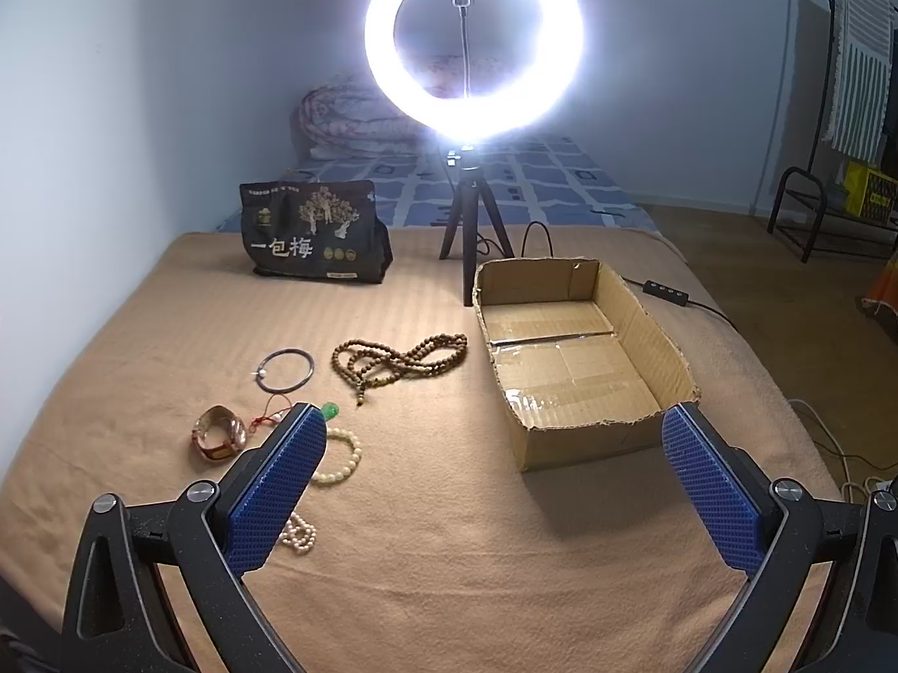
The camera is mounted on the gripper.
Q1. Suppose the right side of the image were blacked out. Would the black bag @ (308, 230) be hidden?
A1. no

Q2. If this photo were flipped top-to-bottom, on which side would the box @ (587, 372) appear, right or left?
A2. right

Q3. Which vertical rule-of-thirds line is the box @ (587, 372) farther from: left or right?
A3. left

